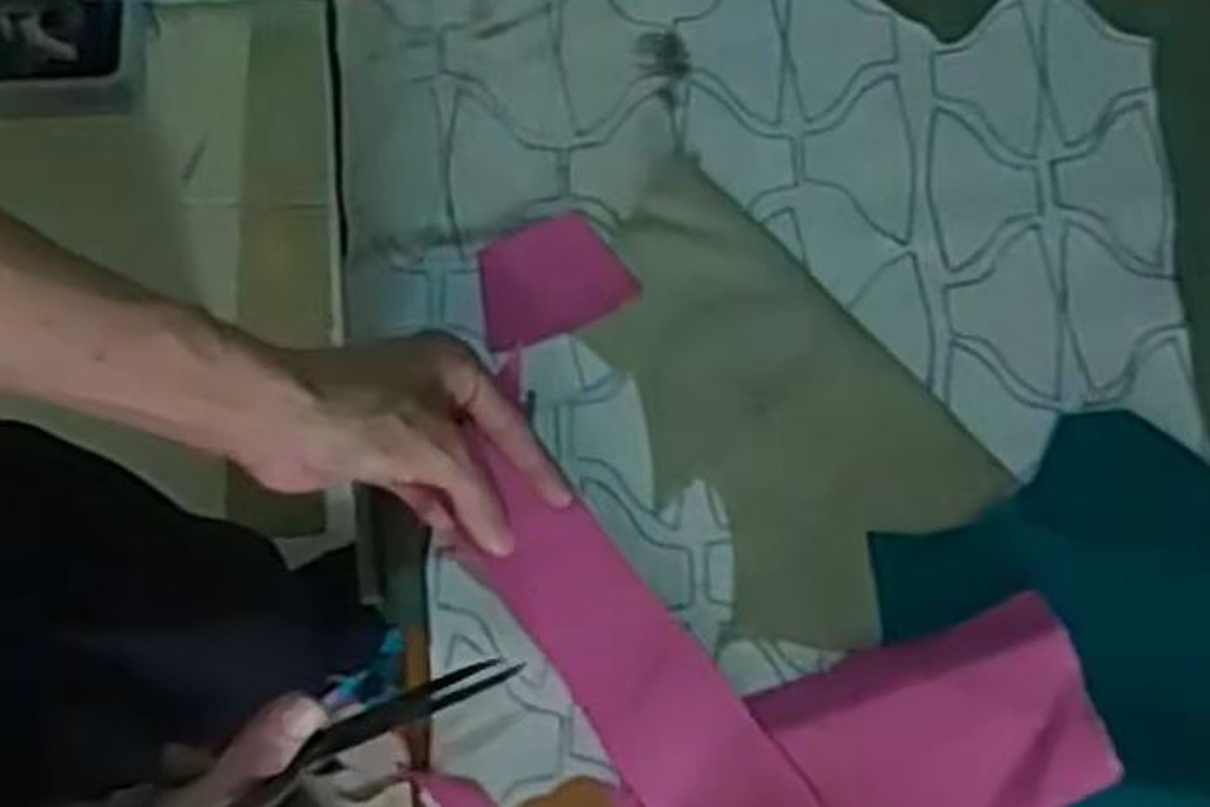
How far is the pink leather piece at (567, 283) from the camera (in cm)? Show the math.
Edges: (484, 332), (634, 278)
Real size ≈ 8.1 cm
Size in the image = √((634 - 484)² + (332 - 278)²) = 159 px
Focal length ≈ 1390 px
Distance = focal length · real size / size in the image = 1390 · 8.1 / 159 = 70.8 cm
